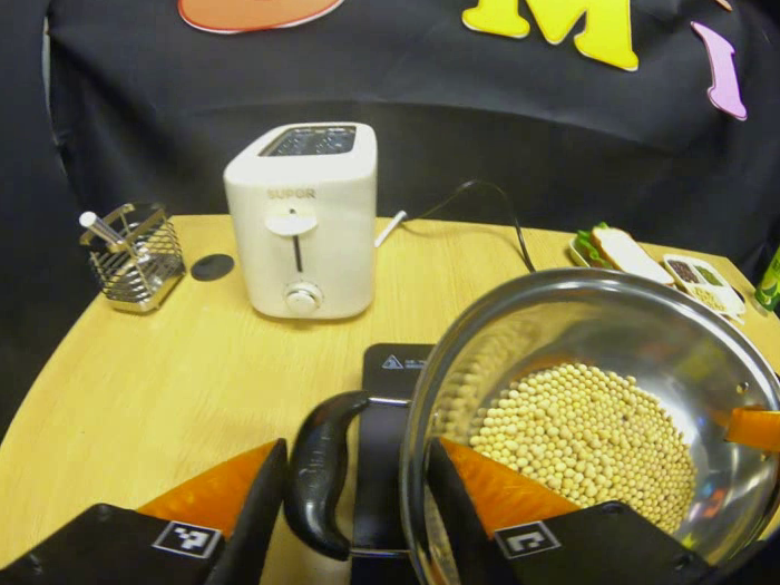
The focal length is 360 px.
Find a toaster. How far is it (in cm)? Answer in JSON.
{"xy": [298, 178], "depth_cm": 23.8}
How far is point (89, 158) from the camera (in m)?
0.46
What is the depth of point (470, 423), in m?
0.19
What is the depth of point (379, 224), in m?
0.51
